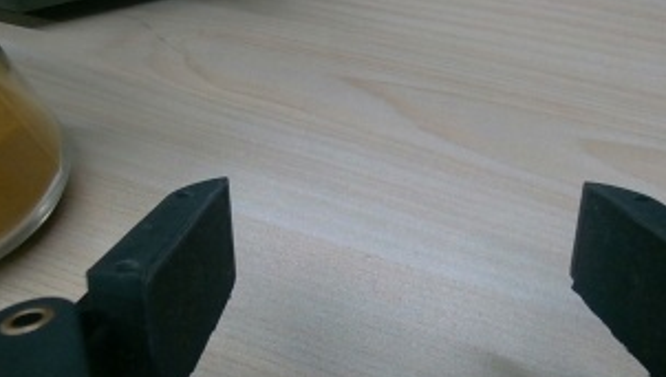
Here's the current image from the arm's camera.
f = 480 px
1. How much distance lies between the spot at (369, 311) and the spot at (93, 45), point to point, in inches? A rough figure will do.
5 in.
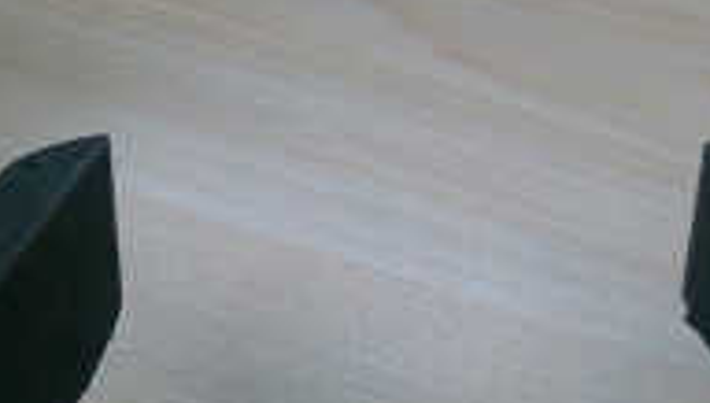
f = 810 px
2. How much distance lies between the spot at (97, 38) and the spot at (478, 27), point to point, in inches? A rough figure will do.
3 in.
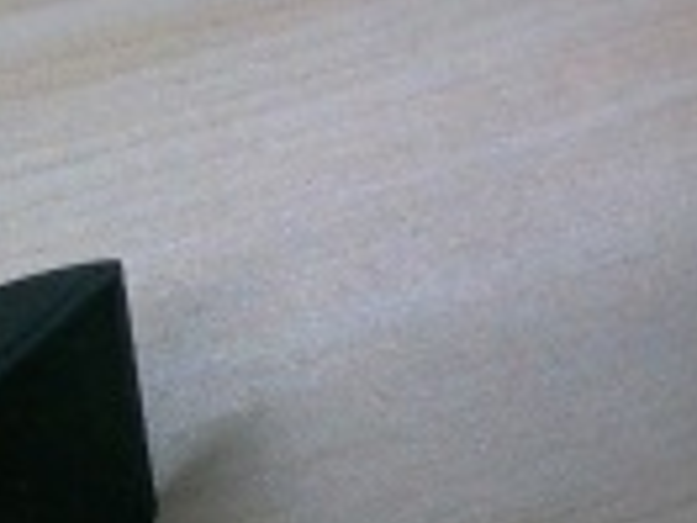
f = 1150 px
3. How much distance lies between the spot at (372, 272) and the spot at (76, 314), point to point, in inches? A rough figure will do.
2 in.
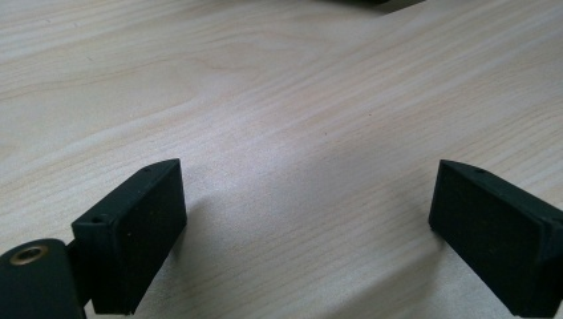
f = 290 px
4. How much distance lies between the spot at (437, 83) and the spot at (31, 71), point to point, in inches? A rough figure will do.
10 in.
